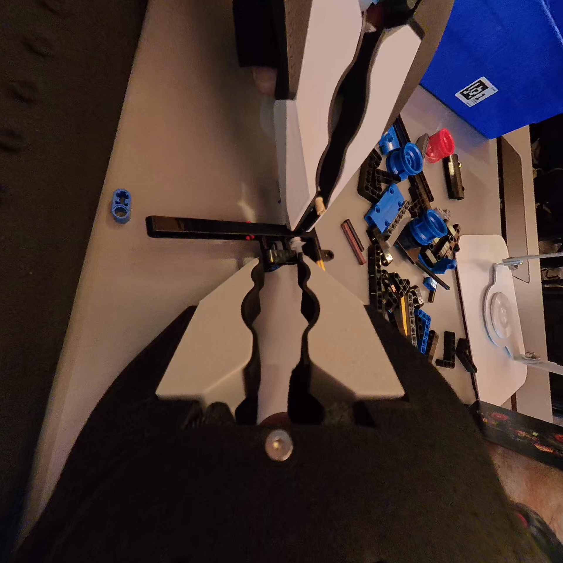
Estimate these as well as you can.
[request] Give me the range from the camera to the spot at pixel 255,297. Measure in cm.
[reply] 10.3
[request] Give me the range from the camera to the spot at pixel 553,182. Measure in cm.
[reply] 129.6
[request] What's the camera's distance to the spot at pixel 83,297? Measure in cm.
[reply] 11.1
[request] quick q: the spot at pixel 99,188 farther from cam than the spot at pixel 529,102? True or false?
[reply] False
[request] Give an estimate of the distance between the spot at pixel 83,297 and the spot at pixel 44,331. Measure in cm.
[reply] 2.1
